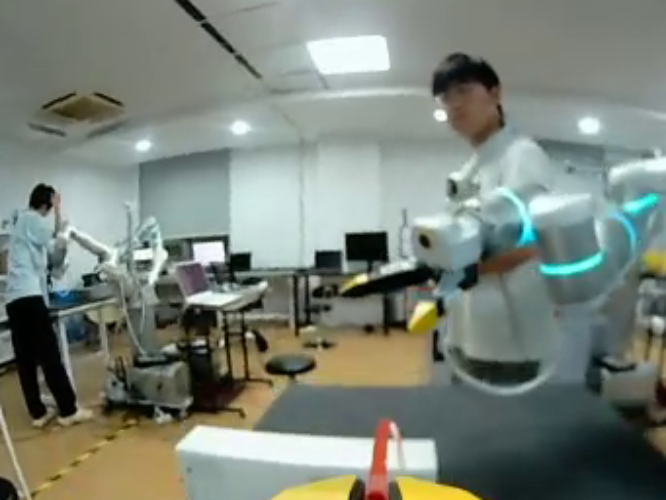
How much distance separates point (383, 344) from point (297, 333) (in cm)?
111.7

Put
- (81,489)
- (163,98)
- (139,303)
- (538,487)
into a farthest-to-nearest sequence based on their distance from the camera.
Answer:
(163,98) → (139,303) → (81,489) → (538,487)

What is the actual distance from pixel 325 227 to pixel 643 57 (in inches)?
162.44

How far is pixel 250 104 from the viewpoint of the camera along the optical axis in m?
4.023

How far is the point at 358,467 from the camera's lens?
1.173ft

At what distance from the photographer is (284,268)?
17.869 feet

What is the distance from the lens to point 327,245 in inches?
210.34

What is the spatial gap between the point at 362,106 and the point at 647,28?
2896 mm

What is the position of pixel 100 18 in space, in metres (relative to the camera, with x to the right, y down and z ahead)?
(-1.544, -1.543, 2.080)

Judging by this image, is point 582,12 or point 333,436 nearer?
point 333,436

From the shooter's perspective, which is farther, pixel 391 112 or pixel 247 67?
pixel 391 112

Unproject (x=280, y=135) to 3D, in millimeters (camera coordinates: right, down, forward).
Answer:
(-689, -1462, 5135)

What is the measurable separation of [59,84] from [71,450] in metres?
2.875

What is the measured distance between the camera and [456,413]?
708mm

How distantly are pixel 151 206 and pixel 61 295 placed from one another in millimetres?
3341

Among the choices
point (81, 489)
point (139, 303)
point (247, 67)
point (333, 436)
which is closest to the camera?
point (333, 436)

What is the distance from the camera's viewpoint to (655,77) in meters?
2.706

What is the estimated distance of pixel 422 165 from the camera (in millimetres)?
5115

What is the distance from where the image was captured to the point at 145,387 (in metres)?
2.447

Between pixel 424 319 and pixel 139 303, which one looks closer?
pixel 424 319

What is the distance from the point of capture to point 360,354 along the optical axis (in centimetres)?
392.6

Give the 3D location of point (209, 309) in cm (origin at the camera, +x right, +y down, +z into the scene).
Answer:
(-74.6, 34.2, 240.5)

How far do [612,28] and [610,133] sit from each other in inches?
103.13
